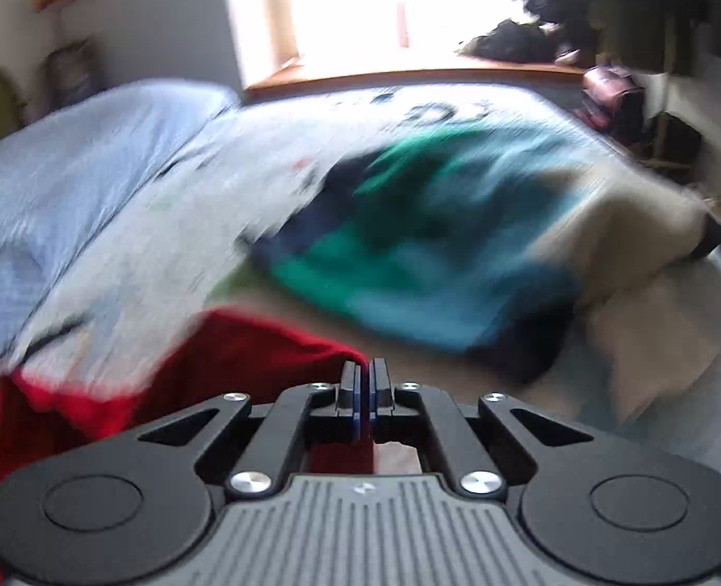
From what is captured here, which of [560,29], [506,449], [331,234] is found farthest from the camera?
[560,29]

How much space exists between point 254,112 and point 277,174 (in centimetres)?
57.5

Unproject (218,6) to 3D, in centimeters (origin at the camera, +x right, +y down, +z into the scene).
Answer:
(-61.5, -120.7, 124.2)

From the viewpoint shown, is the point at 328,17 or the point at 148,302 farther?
the point at 328,17

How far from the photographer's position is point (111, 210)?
0.624 metres

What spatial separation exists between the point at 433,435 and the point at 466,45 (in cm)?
198.9

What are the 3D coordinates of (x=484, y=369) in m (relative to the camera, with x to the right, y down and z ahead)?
(0.095, 0.060, 0.288)

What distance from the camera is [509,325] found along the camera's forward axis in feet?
0.992

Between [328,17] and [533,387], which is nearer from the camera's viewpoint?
[533,387]

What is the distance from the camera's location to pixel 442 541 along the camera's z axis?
0.147 ft

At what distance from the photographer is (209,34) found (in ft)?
4.337

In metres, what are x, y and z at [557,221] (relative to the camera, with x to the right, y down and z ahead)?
(0.172, -0.061, 0.305)

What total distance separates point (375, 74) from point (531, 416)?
1.631 m

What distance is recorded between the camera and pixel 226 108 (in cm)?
114.7

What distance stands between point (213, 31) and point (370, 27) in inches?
43.15

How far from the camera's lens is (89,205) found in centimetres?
56.4

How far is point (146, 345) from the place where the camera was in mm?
364

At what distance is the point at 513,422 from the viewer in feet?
0.247

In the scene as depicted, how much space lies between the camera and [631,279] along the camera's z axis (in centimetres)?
29.9

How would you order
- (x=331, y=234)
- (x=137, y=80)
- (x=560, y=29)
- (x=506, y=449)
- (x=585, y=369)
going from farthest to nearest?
(x=137, y=80)
(x=560, y=29)
(x=331, y=234)
(x=585, y=369)
(x=506, y=449)

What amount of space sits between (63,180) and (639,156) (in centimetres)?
164.0

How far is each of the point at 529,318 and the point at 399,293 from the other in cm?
12.1
